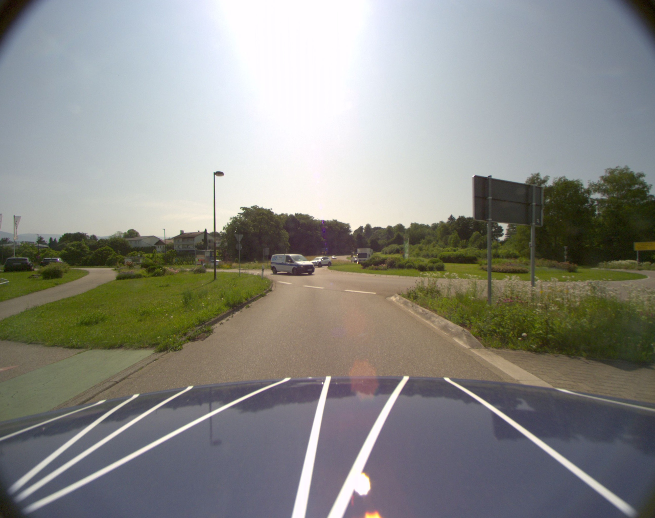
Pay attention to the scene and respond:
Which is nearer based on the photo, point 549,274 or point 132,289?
point 132,289

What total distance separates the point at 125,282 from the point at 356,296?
17825 millimetres

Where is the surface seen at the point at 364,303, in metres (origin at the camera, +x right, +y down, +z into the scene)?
(1.30, 1.52, 8.26)

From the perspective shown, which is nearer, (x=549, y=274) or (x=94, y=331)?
(x=94, y=331)

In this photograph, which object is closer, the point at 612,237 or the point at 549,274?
the point at 549,274

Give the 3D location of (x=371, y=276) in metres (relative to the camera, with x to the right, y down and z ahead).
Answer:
(3.37, 1.19, 18.37)

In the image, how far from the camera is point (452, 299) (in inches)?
320

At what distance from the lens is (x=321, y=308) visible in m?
7.76

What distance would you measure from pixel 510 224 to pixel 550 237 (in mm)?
55160

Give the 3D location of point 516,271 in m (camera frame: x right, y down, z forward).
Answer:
(14.52, 0.78, 17.79)

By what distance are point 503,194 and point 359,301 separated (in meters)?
5.38

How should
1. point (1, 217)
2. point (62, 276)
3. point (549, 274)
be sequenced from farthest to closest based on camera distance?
point (1, 217)
point (62, 276)
point (549, 274)

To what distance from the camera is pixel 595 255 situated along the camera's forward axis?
147ft

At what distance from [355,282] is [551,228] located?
53.4m

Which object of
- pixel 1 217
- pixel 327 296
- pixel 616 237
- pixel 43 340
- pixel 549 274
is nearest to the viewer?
pixel 43 340

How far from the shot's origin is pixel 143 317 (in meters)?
6.40

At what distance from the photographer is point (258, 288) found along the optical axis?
10405 mm

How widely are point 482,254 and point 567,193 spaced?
19.2 metres

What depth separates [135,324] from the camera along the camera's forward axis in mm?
6132

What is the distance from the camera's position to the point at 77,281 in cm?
1855

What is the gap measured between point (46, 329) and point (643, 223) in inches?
2806

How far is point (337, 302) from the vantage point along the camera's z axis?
28.4ft

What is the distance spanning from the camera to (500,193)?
5.91 meters
